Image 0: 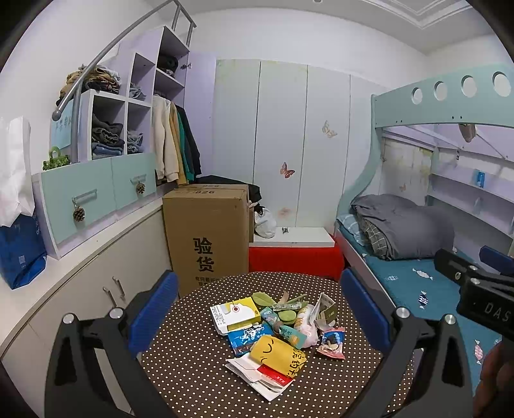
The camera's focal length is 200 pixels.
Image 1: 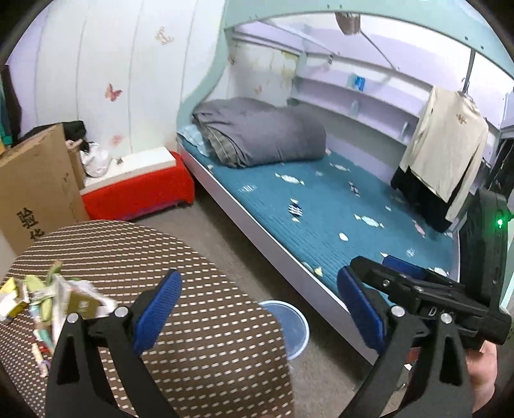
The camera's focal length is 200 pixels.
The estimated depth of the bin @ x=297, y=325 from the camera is 0.7 m.
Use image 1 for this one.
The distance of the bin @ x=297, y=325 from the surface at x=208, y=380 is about 0.6 m.
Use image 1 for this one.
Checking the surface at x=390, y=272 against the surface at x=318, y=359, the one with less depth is the surface at x=390, y=272.
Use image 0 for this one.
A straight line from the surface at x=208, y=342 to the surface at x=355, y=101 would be 1.9 m long.
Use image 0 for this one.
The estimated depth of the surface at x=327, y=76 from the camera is 1.3 m.
